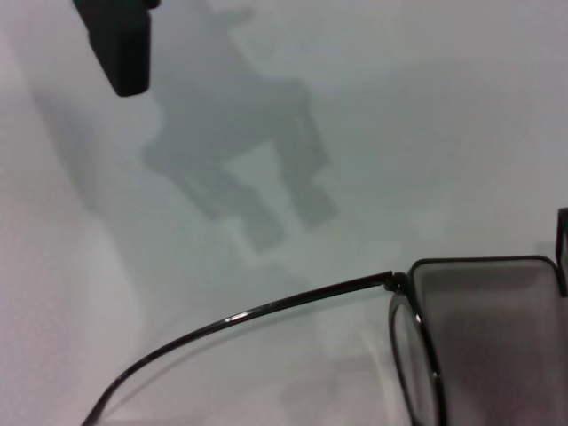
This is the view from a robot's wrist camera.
What's the distance from my viewpoint to the spot at pixel <59, 397> (mm)? Return JSON.
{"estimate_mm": 248}
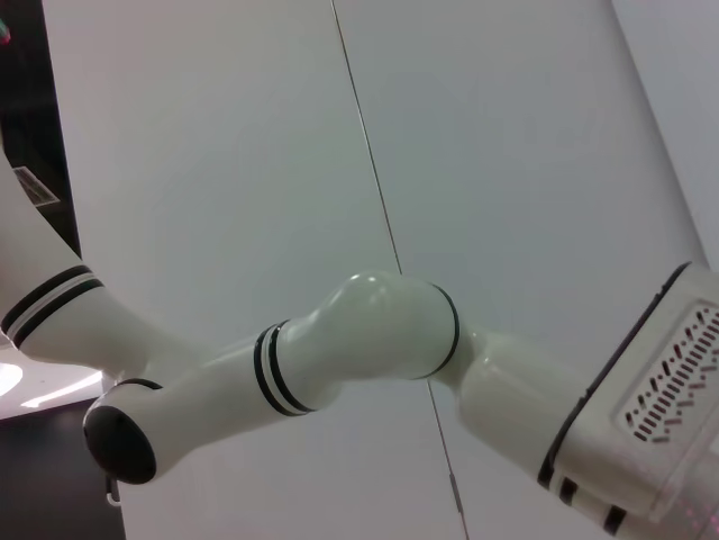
What's the distance from my viewpoint to the spot at pixel <564, 282> (mm)? Return JSON.
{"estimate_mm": 812}
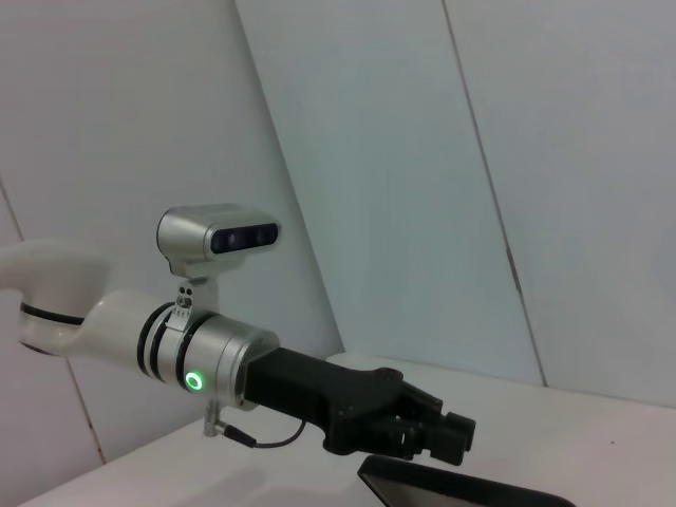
What's the distance from my viewpoint to the spot at pixel <183, 320> (mm)? Return JSON.
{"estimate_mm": 457}
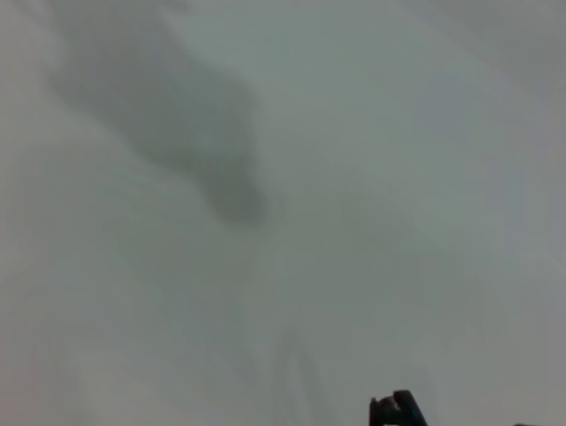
What's the distance from my viewpoint to the spot at pixel <340, 151> (mm)? Return JSON.
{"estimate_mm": 389}
